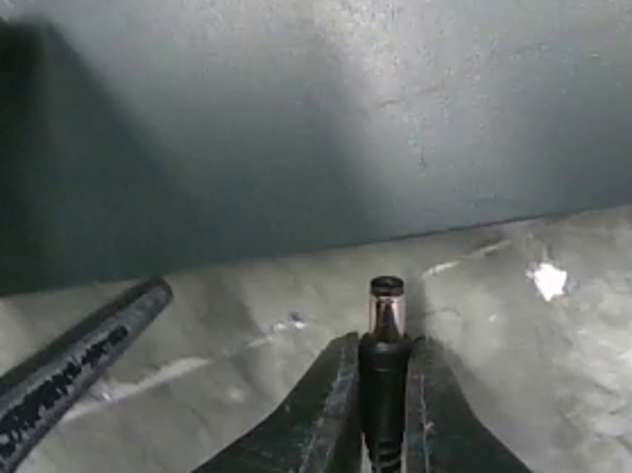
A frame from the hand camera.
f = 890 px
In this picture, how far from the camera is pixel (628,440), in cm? 14.0 cm
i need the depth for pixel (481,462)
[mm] 90 mm
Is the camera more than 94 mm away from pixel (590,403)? yes
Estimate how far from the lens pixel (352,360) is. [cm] 13.1 cm
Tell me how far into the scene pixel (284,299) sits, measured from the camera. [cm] 15.8 cm
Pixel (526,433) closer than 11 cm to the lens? no
